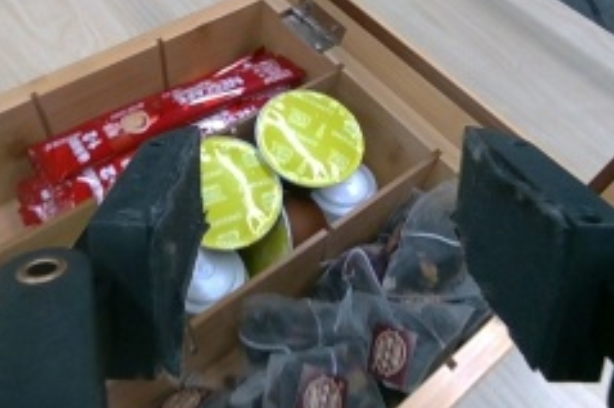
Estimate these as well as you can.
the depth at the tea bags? Approximately 228 mm
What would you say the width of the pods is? Approximately 54 mm
